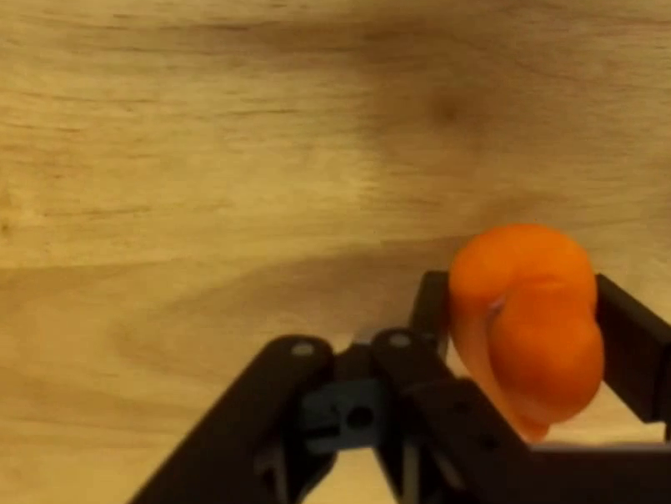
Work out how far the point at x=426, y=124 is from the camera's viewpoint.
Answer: 177 millimeters
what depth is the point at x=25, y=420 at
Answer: 233 millimeters
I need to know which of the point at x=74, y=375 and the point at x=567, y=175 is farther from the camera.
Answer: The point at x=74, y=375
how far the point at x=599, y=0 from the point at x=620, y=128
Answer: 37 millimeters
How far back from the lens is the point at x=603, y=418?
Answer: 217 millimeters
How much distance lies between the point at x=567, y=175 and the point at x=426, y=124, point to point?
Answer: 46 millimeters
